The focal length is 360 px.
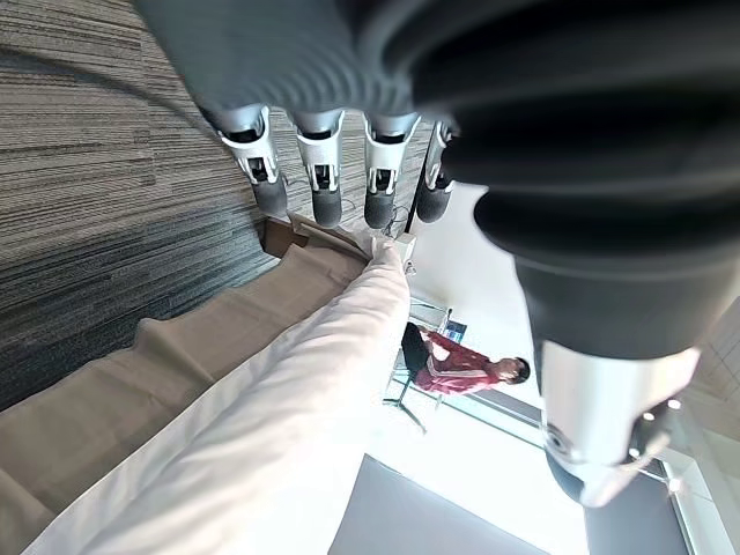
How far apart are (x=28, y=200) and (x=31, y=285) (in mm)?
145

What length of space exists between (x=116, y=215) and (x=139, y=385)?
0.383 m

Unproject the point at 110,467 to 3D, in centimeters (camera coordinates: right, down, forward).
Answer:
(-29.9, 18.9, 40.4)

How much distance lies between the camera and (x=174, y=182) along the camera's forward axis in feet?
2.533

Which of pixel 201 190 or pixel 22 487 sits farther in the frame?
pixel 201 190

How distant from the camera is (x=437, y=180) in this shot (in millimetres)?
142

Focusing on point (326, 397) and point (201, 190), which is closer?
point (326, 397)

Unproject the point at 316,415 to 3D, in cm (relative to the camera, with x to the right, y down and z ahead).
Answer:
(-9.3, 17.7, 54.5)

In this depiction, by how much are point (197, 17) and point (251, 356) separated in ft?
1.888

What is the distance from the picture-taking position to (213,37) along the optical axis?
6.5 cm

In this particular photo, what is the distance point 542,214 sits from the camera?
77 millimetres

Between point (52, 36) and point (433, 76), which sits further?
point (52, 36)

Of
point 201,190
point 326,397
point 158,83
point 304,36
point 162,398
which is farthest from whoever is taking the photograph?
point 201,190

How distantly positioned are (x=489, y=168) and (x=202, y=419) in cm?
49.6

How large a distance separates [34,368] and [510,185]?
90.8cm

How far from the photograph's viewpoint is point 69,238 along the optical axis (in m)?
0.636

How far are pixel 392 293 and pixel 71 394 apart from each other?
0.588 m

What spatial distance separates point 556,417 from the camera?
13.6 cm

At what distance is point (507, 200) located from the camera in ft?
0.264

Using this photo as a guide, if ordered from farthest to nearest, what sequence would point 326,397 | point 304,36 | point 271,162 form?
point 326,397
point 271,162
point 304,36

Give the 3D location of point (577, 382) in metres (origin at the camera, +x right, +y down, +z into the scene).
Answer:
(0.063, 0.026, 0.114)

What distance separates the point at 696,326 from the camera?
83 millimetres

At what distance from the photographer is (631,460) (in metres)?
0.136
